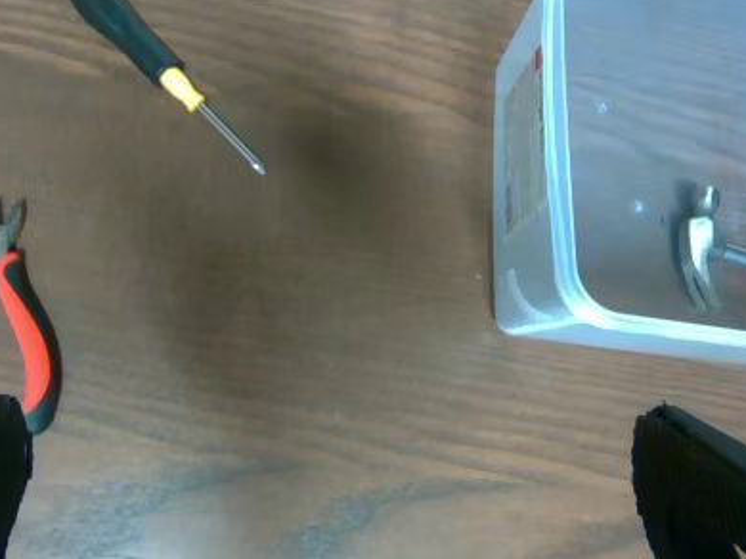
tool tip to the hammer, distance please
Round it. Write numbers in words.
thirty-two centimetres
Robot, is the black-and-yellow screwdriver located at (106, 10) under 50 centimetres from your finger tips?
yep
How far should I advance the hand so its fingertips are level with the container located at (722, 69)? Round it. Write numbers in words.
thirty centimetres
